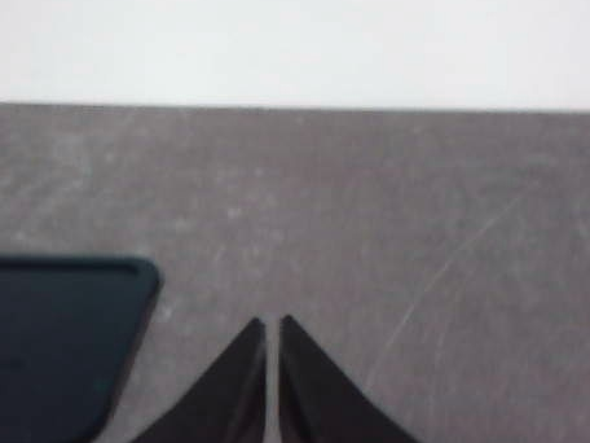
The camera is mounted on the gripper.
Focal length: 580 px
### At what distance from the camera does the surface at 70,115 appear?
Around 674 mm.

### I need to know: is the surface at 23,228 nearer the camera than the surface at 379,156 is? Answer yes or no.
Yes.

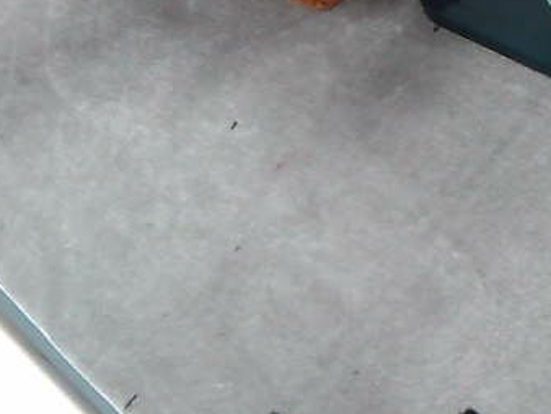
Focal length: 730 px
### At what distance from the camera does the surface at 304,292 appear?
Around 352 mm.

### I need to know: is the surface at 77,286 nearer the camera than the surface at 261,361 is? Answer yes or no.
No.

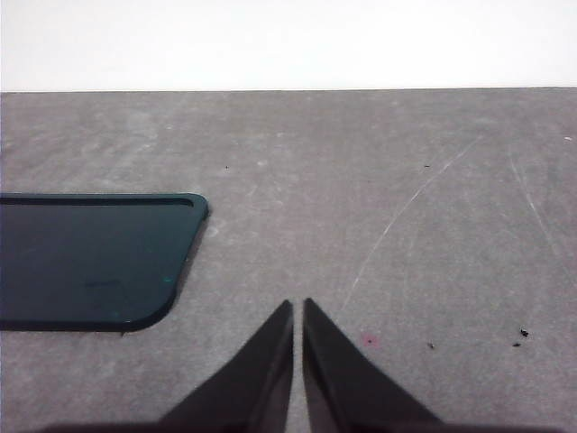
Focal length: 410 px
### At what distance from the camera does the dark tray at 89,262 appear?
Around 317 mm.

### I need to know: is the surface at 237,398 nearer the camera than the surface at 300,202 is? Answer yes or no.
Yes.

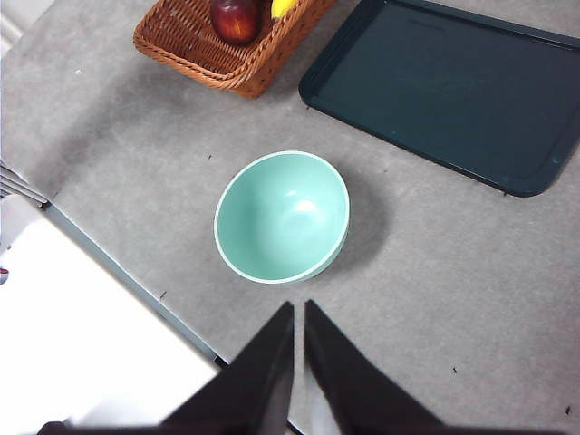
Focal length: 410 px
### At what distance from the camera does the brown wicker basket at 195,50 appear?
Around 525 mm.

### I need to know: is the teal bowl at 282,215 nearer the camera than the dark maroon plum at 235,19 is? Answer yes or no.
Yes.

